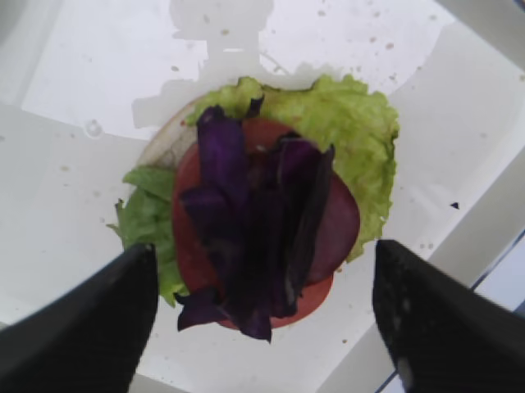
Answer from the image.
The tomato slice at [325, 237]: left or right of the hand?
Horizontally, the tomato slice at [325, 237] is offset from the gripper to the right.

